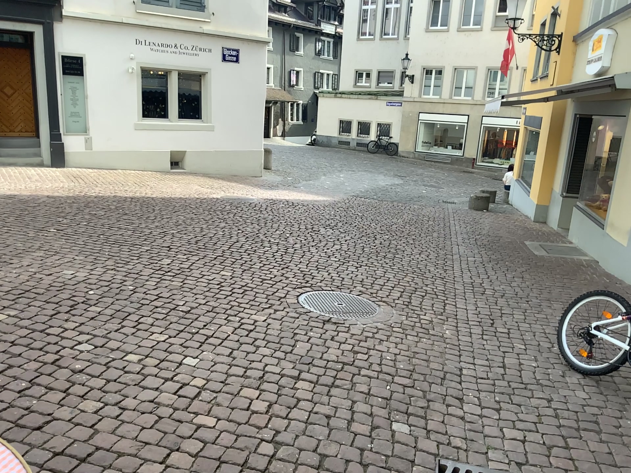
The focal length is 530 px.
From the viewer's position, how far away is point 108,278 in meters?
4.40

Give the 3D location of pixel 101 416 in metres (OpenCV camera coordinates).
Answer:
(-0.99, 0.85, 2.48)

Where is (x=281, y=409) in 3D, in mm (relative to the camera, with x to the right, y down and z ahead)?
(-153, 896, 2732)

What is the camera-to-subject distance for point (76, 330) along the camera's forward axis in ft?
11.0

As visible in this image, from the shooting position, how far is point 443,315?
4.60 metres

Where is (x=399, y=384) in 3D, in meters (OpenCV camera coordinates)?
(0.54, 0.90, 3.19)

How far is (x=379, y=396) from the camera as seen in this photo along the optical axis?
3.01 meters

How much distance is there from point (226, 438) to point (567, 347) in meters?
2.59

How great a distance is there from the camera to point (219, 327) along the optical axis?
368 centimetres

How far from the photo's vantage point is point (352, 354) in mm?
3521

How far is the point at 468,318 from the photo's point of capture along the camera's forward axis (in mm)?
4617

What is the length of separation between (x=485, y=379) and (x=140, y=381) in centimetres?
215

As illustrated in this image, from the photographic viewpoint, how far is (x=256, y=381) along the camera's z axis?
298 centimetres

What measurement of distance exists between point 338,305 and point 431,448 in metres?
1.95

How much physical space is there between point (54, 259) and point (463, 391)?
3691 mm

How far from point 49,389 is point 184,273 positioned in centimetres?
219

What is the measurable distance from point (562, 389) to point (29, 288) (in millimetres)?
3813

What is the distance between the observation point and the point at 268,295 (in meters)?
4.47
